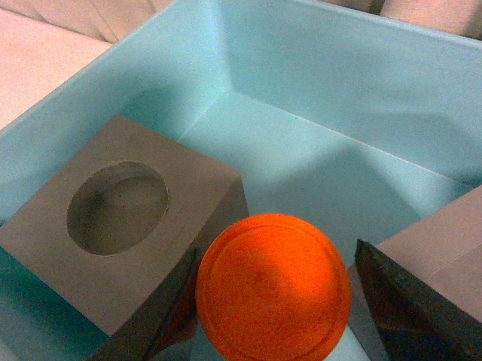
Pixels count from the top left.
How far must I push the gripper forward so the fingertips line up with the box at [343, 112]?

17.0 cm in the pointing direction.

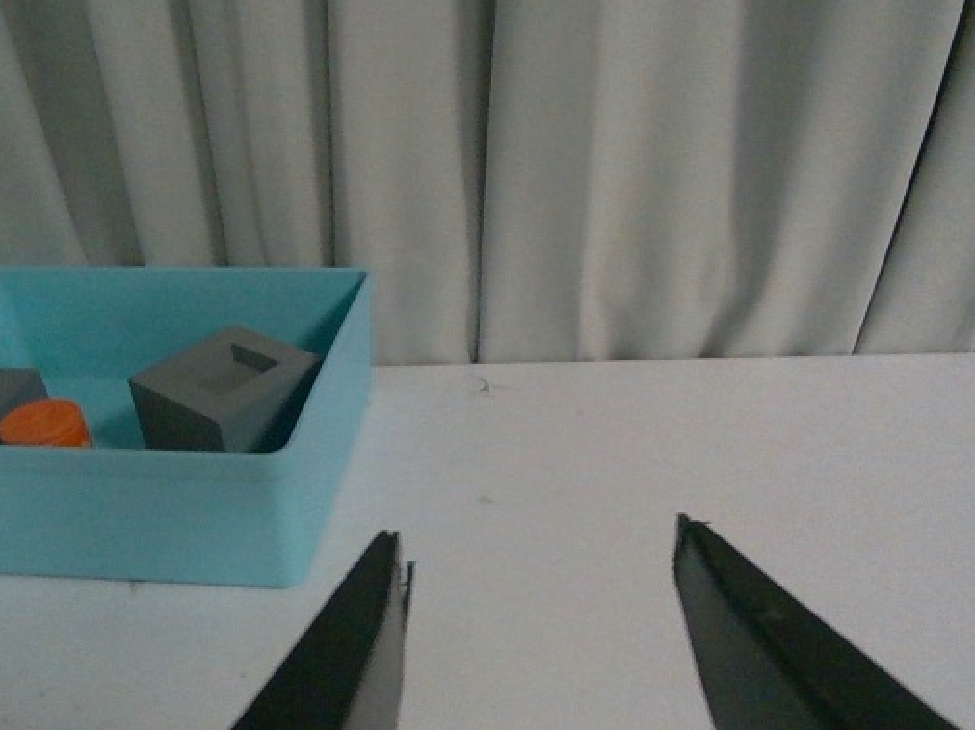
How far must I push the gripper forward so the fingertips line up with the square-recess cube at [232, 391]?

32.9 cm in the pointing direction.

